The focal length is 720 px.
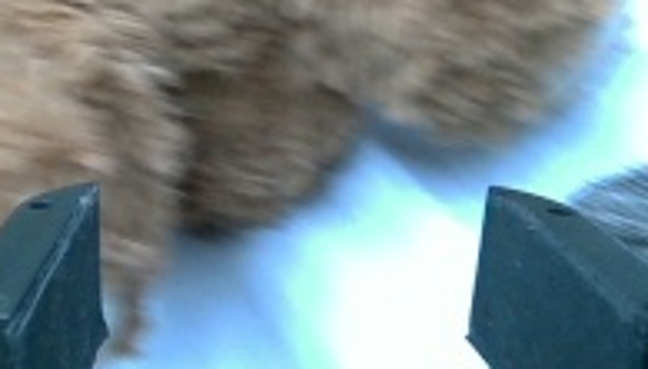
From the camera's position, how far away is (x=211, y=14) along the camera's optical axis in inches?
7.24

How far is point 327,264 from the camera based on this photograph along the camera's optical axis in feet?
0.731

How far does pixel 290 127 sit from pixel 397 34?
0.142ft

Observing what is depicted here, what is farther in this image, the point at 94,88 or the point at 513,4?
the point at 513,4

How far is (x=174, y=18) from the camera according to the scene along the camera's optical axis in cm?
17.9

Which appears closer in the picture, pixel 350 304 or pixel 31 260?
pixel 31 260

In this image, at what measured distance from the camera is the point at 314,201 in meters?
0.236

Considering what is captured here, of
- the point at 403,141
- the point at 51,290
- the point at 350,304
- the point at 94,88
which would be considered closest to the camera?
the point at 51,290

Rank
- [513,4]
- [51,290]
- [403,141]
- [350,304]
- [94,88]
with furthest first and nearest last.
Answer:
[403,141]
[350,304]
[513,4]
[94,88]
[51,290]

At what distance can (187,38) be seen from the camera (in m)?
0.183

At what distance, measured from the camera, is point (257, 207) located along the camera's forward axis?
0.223m

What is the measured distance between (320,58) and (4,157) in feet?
0.301

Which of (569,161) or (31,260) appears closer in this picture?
(31,260)

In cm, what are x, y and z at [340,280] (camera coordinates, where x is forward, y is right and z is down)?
(21.9, 0.4, 2.9)

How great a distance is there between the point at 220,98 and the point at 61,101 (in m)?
0.054

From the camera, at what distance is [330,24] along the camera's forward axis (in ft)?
0.648

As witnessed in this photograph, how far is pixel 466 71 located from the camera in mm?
195

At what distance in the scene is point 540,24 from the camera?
18.8cm

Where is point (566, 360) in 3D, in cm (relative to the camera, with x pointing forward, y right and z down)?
(8.6, 2.7, 2.0)

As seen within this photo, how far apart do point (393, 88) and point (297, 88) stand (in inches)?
1.12

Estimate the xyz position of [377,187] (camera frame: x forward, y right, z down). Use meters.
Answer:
(0.236, 0.016, 0.001)

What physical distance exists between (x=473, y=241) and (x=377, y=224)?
0.094 ft
